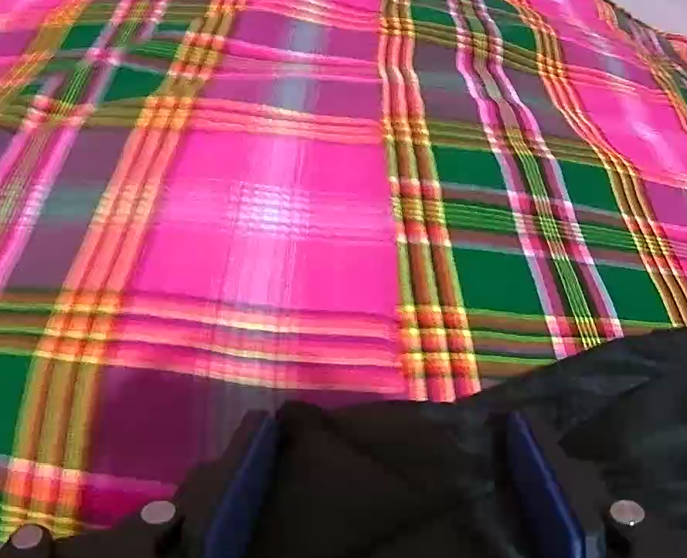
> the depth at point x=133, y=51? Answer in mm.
266 millimeters.
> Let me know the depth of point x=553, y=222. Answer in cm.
21.9 centimeters.
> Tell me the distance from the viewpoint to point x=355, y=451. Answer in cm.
11.8 centimeters.
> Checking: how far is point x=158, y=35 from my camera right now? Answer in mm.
278 millimeters.
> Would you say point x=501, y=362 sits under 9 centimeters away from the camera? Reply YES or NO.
NO.
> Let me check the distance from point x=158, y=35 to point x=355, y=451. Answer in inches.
11.7 inches.
